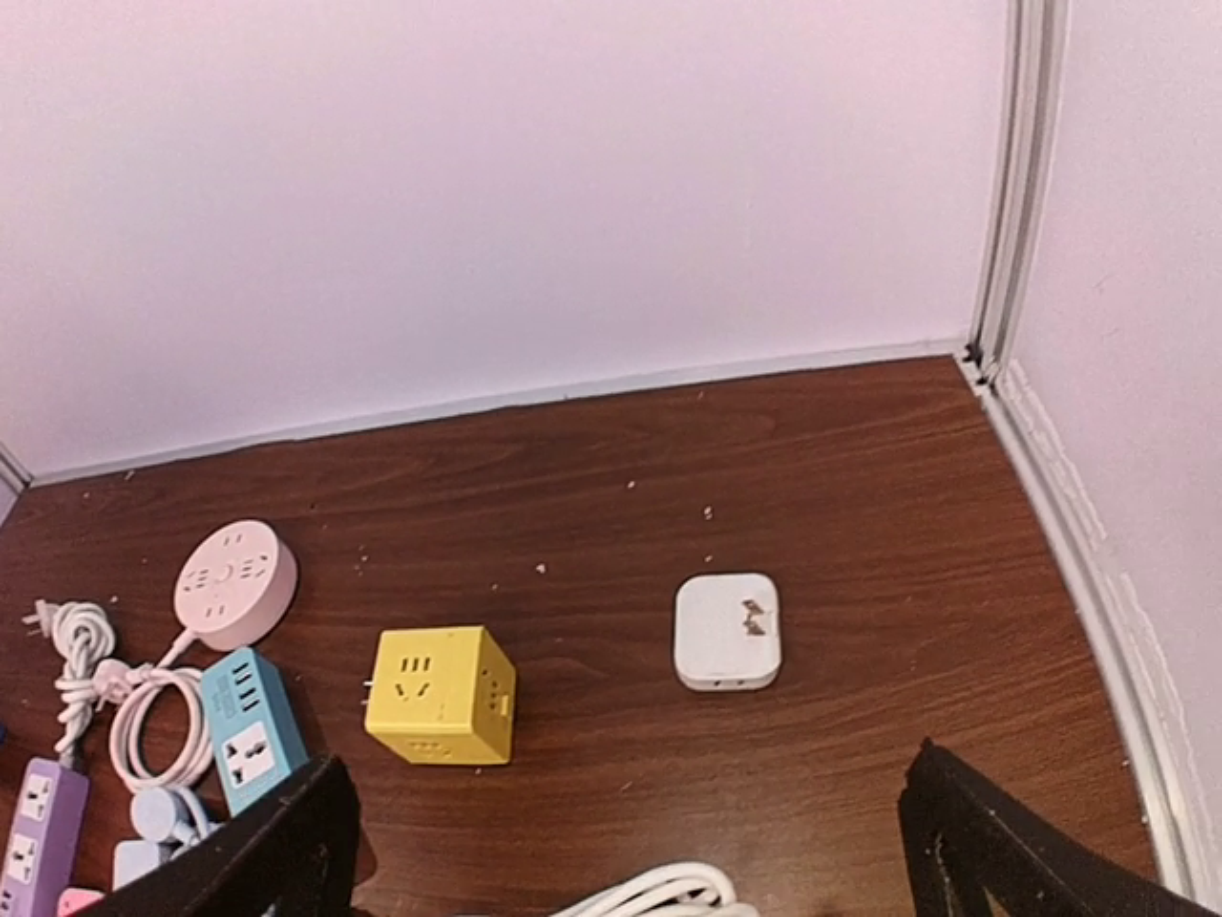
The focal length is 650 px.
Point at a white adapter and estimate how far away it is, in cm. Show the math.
Location: (728, 612)
Endpoints: (674, 632), (778, 632)
Span in pixels = 778 − 674 = 104 px
True span ≈ 5.6 cm
Depth = focal length × true span / span in pixels = 650 × 5.6 / 104 = 35.0 cm
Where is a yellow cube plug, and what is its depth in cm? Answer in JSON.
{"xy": [440, 707], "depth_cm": 28.7}
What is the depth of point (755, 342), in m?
0.514
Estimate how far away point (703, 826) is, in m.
0.281
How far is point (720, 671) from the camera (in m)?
0.322
